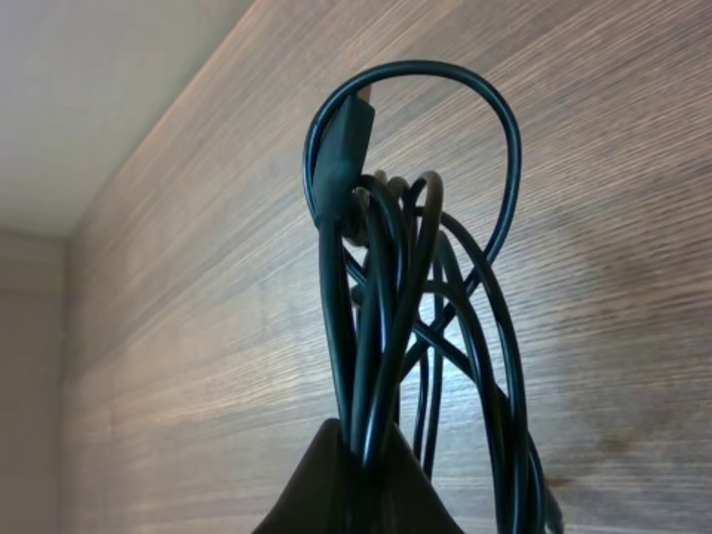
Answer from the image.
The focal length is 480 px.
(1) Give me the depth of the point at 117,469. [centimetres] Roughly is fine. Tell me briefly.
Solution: 60 centimetres or so.
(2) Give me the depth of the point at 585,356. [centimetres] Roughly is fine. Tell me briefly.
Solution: 22 centimetres or so.
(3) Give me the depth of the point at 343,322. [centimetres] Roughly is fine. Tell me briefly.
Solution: 8 centimetres or so.
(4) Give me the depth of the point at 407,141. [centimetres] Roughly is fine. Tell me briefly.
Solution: 31 centimetres or so.
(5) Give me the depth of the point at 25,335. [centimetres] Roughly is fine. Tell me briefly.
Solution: 82 centimetres or so.
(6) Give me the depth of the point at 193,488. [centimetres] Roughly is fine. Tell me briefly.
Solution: 46 centimetres or so.
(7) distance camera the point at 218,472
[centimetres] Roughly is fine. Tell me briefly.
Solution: Roughly 43 centimetres from the viewpoint.
